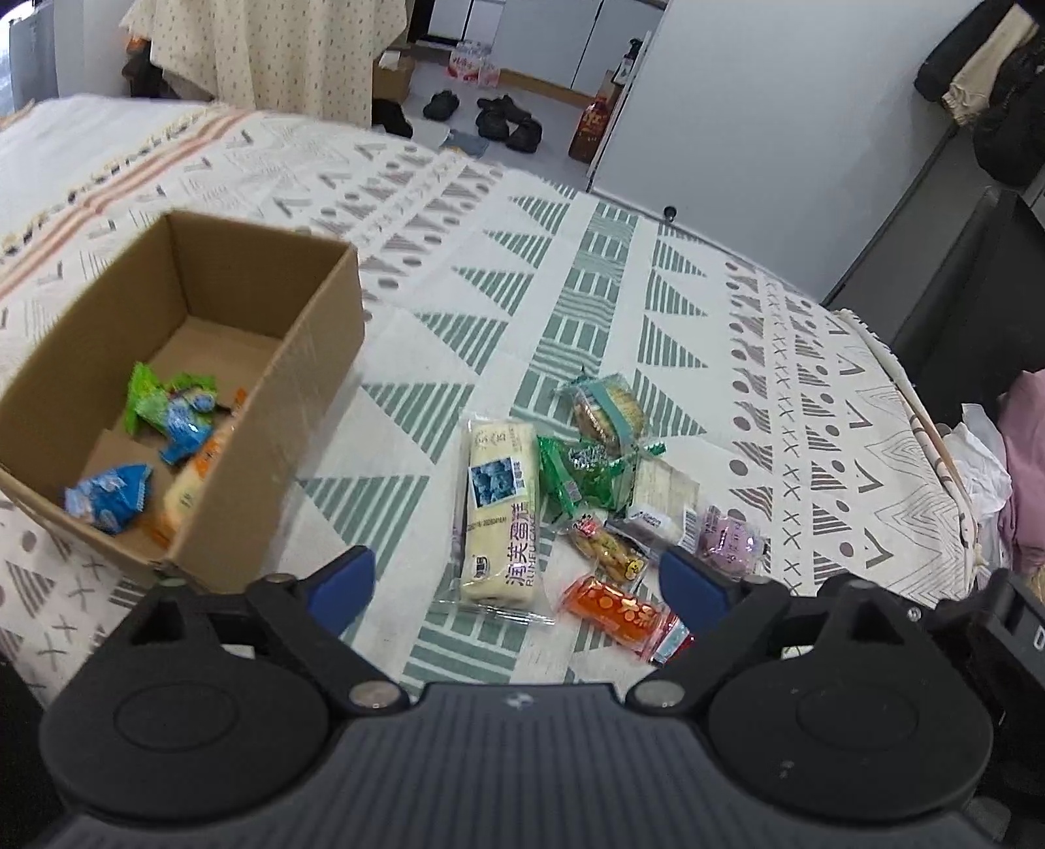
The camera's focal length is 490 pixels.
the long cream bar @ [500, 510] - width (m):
0.041
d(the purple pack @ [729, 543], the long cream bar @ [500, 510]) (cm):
15.7
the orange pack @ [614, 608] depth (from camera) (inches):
9.8
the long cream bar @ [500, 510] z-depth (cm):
26.3
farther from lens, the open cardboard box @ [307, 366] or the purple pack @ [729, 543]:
purple pack
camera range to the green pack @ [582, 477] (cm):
28.9
